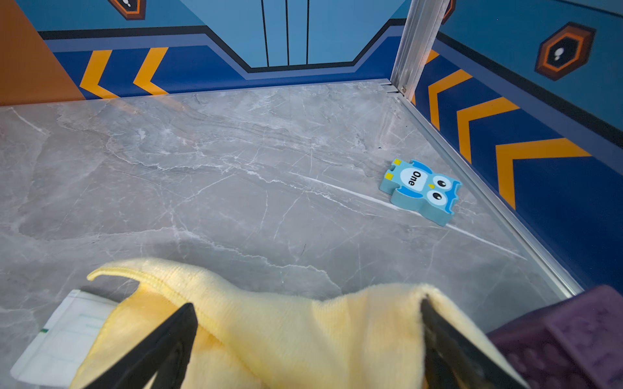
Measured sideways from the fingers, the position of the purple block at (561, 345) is 13 centimeters right.
